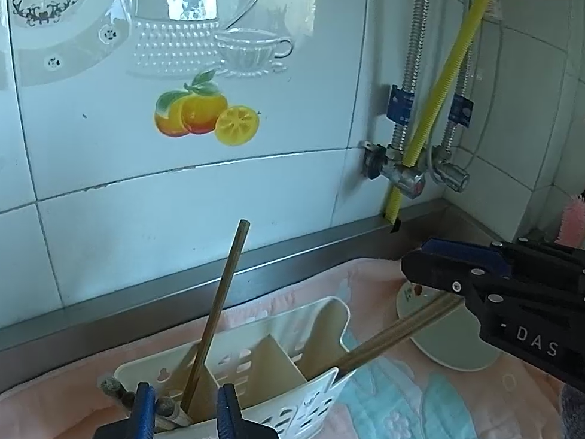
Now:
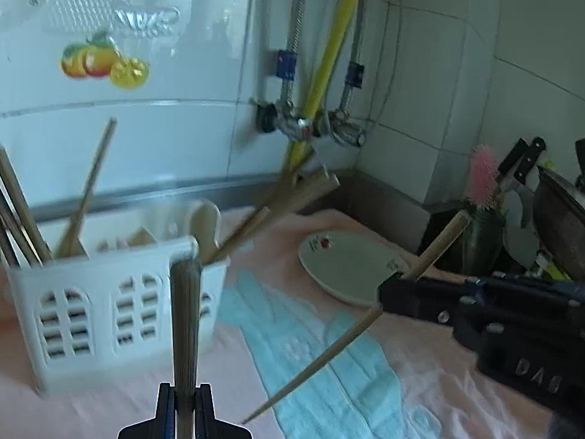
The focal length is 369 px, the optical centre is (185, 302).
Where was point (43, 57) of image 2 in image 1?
[132, 111]
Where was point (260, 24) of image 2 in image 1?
[372, 56]
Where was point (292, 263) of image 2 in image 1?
[390, 320]
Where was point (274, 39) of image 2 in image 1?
[385, 74]
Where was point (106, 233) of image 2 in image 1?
[230, 346]
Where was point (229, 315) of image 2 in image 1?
hidden
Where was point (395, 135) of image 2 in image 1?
[487, 168]
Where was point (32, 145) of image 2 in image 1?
[122, 222]
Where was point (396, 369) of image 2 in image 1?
out of view
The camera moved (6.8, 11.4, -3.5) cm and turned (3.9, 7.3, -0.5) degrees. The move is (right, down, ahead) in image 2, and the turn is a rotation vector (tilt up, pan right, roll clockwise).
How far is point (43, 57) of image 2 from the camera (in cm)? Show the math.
In image 1: (132, 111)
Lens distortion: too large to triangulate
Depth ≈ 28.4 cm
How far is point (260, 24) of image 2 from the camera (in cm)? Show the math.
In image 1: (372, 56)
Lens distortion: too large to triangulate
Depth ≈ 37.1 cm
